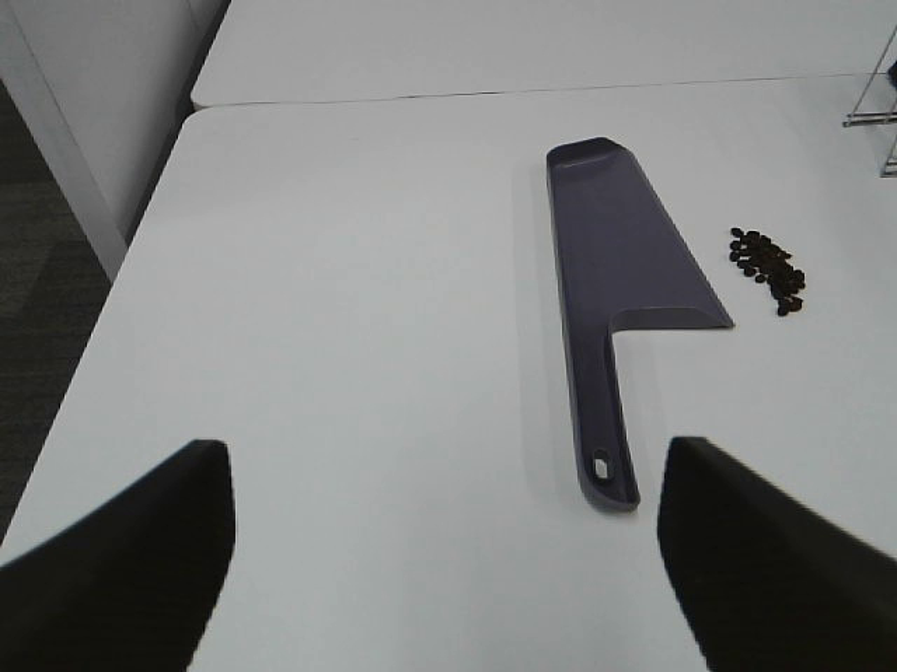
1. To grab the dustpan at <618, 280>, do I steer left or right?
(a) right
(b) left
(a)
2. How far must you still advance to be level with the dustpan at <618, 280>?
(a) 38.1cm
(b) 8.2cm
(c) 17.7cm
(a)
